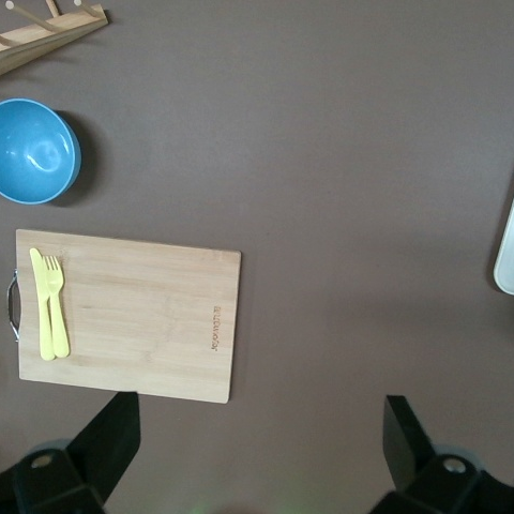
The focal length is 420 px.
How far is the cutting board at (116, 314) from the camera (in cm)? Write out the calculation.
Real span ≈ 32.4 cm
Edges: (20, 305), (233, 327)
Span in pixels = √((233 − 20)² + (327 − 305)²) = 214 px
Depth = focal length × real span / span in pixels = 420 × 32.4 / 214 = 63.6 cm
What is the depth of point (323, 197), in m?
0.595
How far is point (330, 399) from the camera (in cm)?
64.8
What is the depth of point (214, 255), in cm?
59.8
